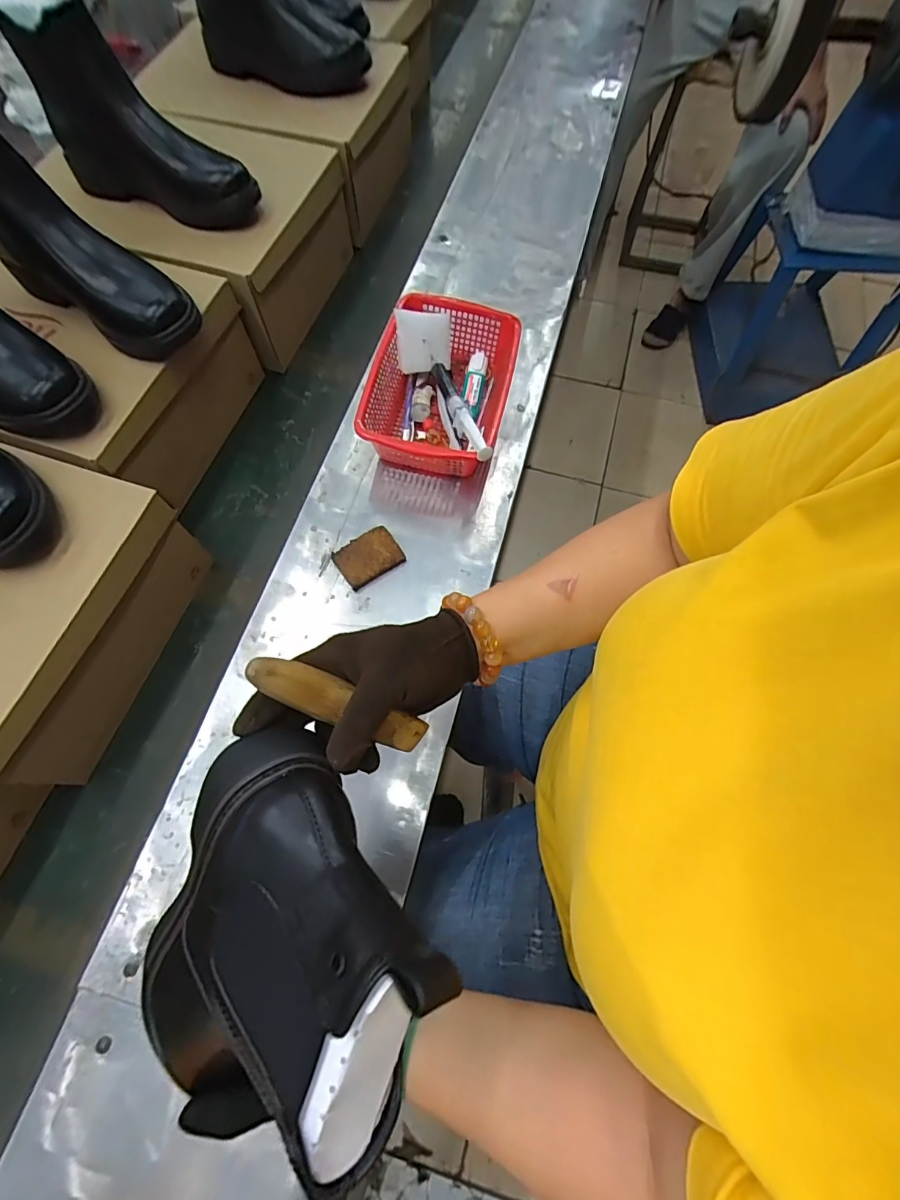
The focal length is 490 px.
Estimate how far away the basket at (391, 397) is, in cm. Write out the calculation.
Endpoints: (460, 298), (413, 472)
Actual size ≈ 21.1 cm
Size in the image = √((460 - 413)² + (472 - 298)²) = 180 px
Depth = focal length × actual size / size in the image = 490 × 21.1 / 180 = 57.4 cm
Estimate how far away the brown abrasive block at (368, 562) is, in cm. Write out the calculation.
Endpoints: (341, 574), (396, 540)
Actual size ≈ 6.9 cm
Size in the image = √((396 - 341)² + (574 - 540)²) = 65 px
Depth = focal length × actual size / size in the image = 490 × 6.9 / 65 = 52.0 cm
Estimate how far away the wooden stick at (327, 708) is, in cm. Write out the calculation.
Endpoints: (249, 662), (417, 744)
Actual size ≈ 11.4 cm
Size in the image = √((417 - 249)² + (744 - 662)²) = 187 px
Depth = focal length × actual size / size in the image = 490 × 11.4 / 187 = 29.9 cm
